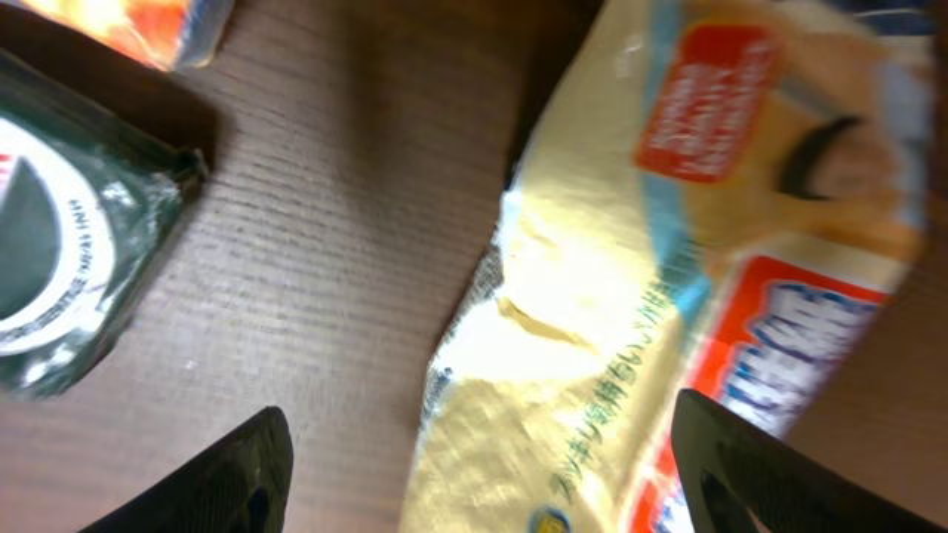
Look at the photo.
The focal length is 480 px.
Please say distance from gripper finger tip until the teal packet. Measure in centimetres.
The teal packet is 9.1 cm away.
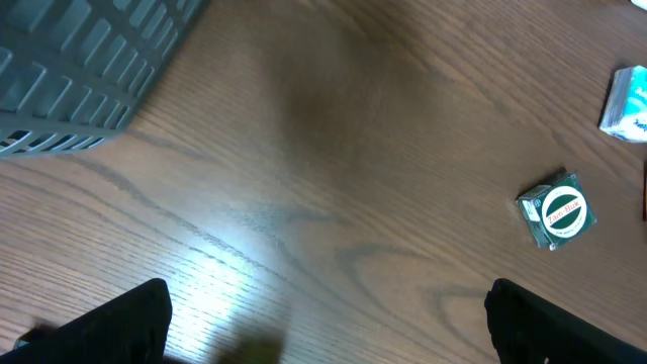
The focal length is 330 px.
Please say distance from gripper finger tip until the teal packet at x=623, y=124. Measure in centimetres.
The teal packet at x=623, y=124 is 43.1 cm away.
